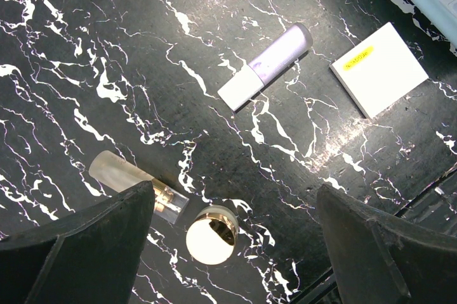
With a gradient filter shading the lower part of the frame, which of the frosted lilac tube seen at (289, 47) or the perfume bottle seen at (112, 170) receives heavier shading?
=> the perfume bottle
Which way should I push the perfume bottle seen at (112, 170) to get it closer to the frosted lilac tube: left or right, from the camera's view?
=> right
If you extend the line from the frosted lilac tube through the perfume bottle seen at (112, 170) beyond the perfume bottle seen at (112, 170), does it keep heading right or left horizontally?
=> left
